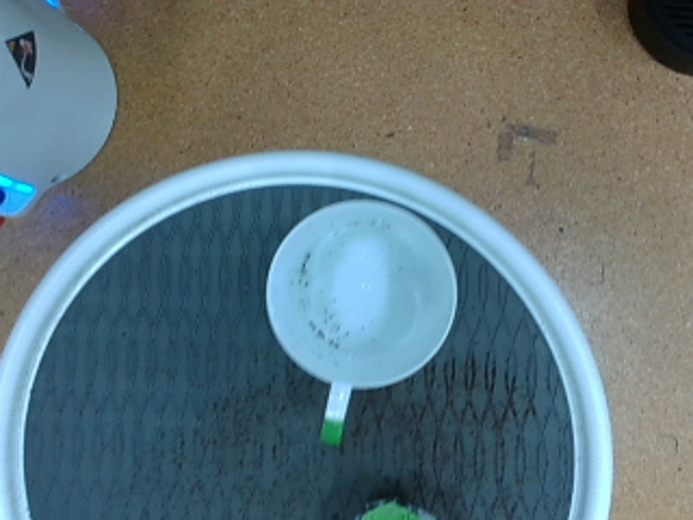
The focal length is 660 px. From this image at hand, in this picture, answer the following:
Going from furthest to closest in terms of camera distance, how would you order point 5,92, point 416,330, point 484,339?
1. point 5,92
2. point 484,339
3. point 416,330

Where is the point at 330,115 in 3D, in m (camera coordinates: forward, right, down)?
(0.518, -0.021, -0.112)

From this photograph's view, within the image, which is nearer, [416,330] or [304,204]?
[416,330]

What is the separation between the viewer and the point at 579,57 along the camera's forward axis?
0.516m

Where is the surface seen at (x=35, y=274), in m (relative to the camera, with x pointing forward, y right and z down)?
(0.515, -0.248, 0.011)

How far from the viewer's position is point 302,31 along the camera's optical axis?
523 mm

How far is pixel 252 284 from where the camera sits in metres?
0.334

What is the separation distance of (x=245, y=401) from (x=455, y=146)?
0.904 feet

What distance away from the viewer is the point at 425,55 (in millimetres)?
519

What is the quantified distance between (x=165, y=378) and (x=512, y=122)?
327mm

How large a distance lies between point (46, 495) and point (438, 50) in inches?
15.78

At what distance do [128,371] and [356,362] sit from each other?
12.1 cm

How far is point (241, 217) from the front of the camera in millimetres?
335

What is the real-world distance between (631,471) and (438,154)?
0.277 meters

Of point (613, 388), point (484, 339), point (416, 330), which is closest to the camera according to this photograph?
point (416, 330)

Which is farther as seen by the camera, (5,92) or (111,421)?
(5,92)

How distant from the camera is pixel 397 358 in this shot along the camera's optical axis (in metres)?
0.281

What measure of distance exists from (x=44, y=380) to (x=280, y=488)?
0.130m

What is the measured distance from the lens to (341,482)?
329 mm

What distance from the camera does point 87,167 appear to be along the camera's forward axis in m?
0.519

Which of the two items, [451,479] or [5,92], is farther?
[5,92]

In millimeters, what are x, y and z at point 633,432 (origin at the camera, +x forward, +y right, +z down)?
(497, 205, 128)

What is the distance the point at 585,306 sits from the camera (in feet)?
1.652
